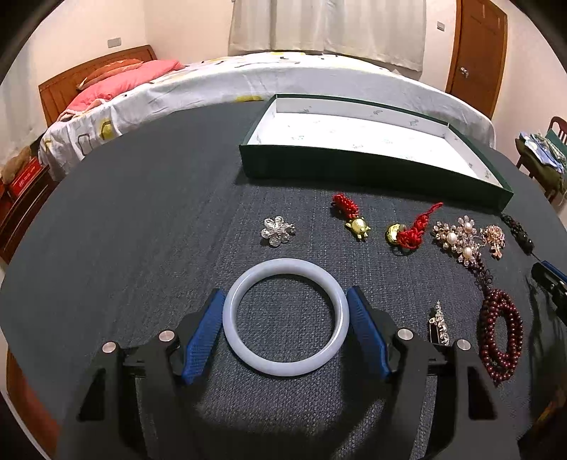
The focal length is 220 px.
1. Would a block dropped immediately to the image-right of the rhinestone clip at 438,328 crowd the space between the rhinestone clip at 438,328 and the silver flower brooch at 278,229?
no
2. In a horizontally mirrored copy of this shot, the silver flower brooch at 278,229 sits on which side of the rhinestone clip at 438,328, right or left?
right
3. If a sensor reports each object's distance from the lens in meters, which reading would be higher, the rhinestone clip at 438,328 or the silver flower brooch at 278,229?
the silver flower brooch
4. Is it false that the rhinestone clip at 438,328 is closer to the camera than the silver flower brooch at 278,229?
no
